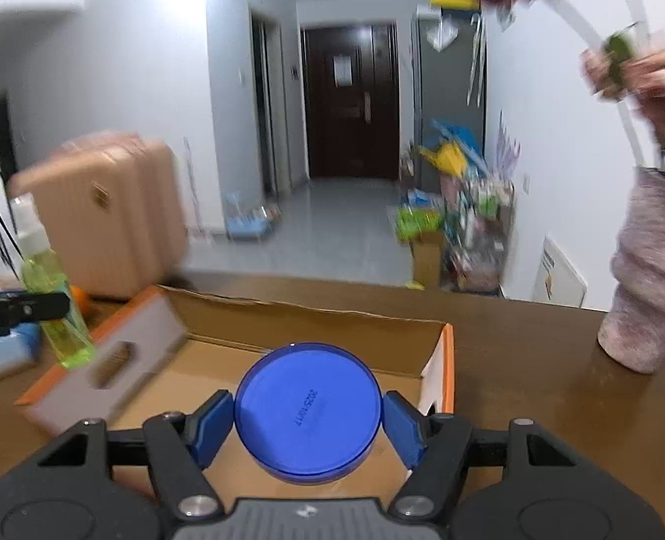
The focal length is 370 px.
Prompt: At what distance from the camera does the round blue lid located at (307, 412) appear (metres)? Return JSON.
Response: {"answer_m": 0.13}

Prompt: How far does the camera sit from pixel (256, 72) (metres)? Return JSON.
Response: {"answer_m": 3.20}

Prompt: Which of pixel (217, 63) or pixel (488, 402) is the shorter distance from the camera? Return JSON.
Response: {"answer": "pixel (488, 402)"}

